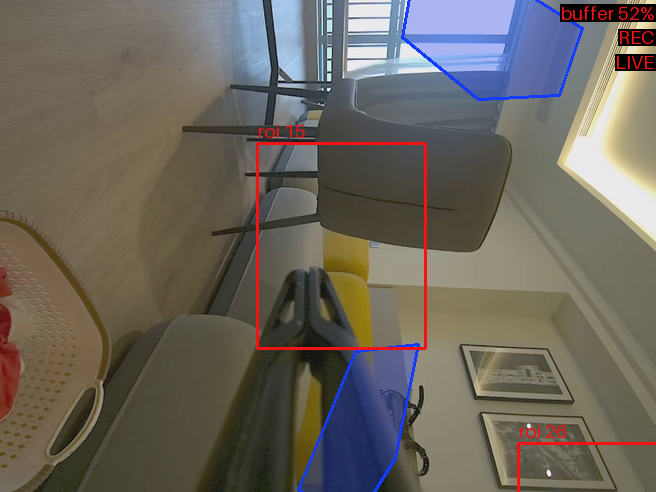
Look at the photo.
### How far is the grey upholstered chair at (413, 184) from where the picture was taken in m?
0.99 m

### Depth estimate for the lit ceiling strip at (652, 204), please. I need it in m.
2.09 m

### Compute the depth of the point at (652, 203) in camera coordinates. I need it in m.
2.10 m

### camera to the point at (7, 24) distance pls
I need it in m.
0.44 m

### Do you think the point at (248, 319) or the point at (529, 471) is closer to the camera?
the point at (248, 319)

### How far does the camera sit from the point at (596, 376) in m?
2.41 m

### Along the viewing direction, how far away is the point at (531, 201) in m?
3.51 m

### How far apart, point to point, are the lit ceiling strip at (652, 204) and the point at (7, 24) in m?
3.02 m

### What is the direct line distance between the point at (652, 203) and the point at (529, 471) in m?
1.84 m

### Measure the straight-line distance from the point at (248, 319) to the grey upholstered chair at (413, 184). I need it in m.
0.67 m

